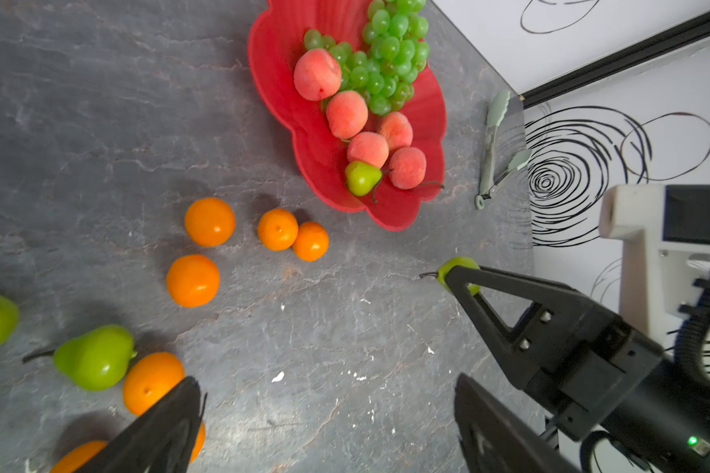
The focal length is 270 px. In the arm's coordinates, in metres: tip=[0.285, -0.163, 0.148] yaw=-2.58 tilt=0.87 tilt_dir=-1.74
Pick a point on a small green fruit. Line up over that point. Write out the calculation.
Small green fruit: at (93, 358)
Where the gripper would land: (212, 324)
Gap right in the image ≈ -0.067 m
Gap up in the image ≈ -0.005 m
Image right, in the arm's axes = (cos(yaw), sin(yaw)) = (cos(-2.58), sin(-2.58)) = (-0.846, -0.533)
Image up, in the arm's axes = (-sin(yaw), cos(yaw)) = (0.533, -0.846)
Move = gap right × image right + gap up × image up = -0.067 × (-0.846, -0.533) + (-0.005) × (0.533, -0.846) = (0.054, 0.040) m
Goal = tip + move = (0.285, -0.163) + (0.054, 0.040) = (0.339, -0.123) m
Distance to move = √(0.054² + 0.040²) = 0.067 m
Lined up already (within 0.02 m)? 0.067 ≥ 0.02, so no
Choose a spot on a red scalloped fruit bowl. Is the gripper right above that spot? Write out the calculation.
Red scalloped fruit bowl: at (327, 8)
Where the gripper would land: (212, 324)
Gap right in the image ≈ 0.089 m
Gap up in the image ≈ 0.284 m
Image right, in the arm's axes = (cos(yaw), sin(yaw)) = (cos(-2.58), sin(-2.58)) = (-0.846, -0.533)
Image up, in the arm's axes = (-sin(yaw), cos(yaw)) = (0.533, -0.846)
Move = gap right × image right + gap up × image up = 0.089 × (-0.846, -0.533) + 0.284 × (0.533, -0.846) = (0.076, -0.288) m
Goal = tip + move = (0.285, -0.163) + (0.076, -0.288) = (0.361, -0.451) m
Distance to move = √(0.076² + (-0.288)²) = 0.298 m
Lined up (within 0.02 m)? 0.298 ≥ 0.02, so no
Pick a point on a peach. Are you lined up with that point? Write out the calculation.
Peach: at (319, 71)
Where the gripper would land: (212, 324)
Gap right in the image ≈ 0.068 m
Gap up in the image ≈ 0.200 m
Image right, in the arm's axes = (cos(yaw), sin(yaw)) = (cos(-2.58), sin(-2.58)) = (-0.846, -0.533)
Image up, in the arm's axes = (-sin(yaw), cos(yaw)) = (0.533, -0.846)
Move = gap right × image right + gap up × image up = 0.068 × (-0.846, -0.533) + 0.200 × (0.533, -0.846) = (0.049, -0.205) m
Goal = tip + move = (0.285, -0.163) + (0.049, -0.205) = (0.334, -0.368) m
Distance to move = √(0.049² + (-0.205)²) = 0.211 m
Lined up (within 0.02 m)? 0.211 ≥ 0.02, so no
